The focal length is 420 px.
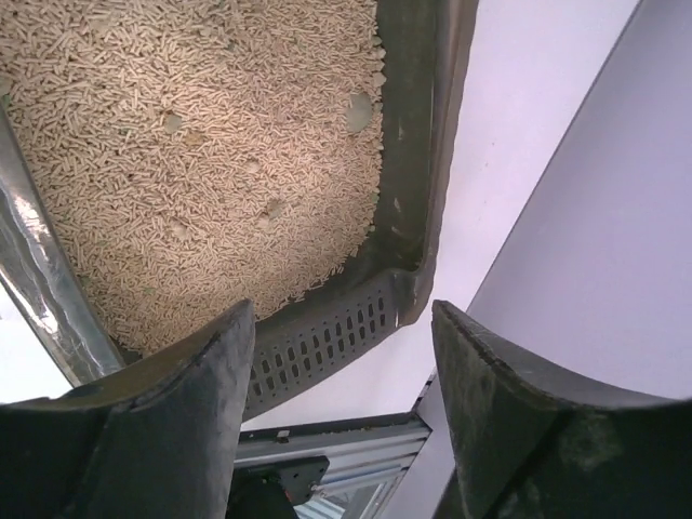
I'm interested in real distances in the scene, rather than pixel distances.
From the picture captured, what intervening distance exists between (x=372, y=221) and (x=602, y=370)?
0.37 metres

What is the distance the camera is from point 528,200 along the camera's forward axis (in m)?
0.55

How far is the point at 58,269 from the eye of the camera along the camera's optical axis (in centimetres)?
18.5

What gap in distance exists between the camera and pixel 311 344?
29.8 cm

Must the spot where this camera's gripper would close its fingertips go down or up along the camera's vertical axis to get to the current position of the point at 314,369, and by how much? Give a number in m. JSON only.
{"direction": "down", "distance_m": 0.061}

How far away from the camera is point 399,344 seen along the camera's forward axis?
1.651ft

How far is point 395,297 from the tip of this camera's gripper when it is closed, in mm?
200

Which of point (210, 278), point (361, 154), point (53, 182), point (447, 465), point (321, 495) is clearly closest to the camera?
point (53, 182)

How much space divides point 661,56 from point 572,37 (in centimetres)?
18.8

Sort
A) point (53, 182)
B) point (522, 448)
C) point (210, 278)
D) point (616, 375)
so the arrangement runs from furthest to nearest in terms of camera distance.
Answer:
point (616, 375), point (210, 278), point (53, 182), point (522, 448)

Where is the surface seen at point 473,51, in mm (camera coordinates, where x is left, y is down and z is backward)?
(-108, -182, -363)

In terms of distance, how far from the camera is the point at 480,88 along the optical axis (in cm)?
39.0

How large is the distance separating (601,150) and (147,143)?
563mm

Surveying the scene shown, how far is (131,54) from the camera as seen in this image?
202 millimetres

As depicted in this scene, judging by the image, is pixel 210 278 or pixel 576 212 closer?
pixel 210 278

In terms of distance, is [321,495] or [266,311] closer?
[266,311]

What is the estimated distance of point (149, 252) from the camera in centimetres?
24.9

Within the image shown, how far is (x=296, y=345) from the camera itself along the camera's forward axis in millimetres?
290

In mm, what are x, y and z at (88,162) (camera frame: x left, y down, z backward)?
(132, -49, -210)

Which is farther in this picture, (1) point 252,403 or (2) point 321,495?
(2) point 321,495

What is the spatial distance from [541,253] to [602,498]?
58.2 cm

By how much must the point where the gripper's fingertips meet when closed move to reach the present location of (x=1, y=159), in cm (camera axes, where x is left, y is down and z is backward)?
(13.2, -5.7, -1.1)

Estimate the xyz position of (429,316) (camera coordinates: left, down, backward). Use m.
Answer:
(-0.099, 0.068, -0.516)

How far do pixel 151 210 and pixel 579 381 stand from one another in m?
0.23

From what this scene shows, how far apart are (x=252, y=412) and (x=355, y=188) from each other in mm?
181

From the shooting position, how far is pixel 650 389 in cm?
47.6

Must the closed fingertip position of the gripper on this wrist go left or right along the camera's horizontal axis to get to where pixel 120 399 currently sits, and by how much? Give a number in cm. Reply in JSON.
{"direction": "left", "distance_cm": 3.5}
